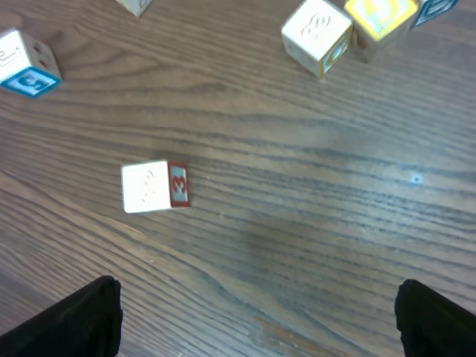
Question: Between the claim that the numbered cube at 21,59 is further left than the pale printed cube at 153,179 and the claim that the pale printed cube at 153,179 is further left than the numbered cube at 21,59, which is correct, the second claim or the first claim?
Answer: the first claim

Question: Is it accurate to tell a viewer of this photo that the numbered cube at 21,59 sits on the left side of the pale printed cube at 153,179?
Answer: yes

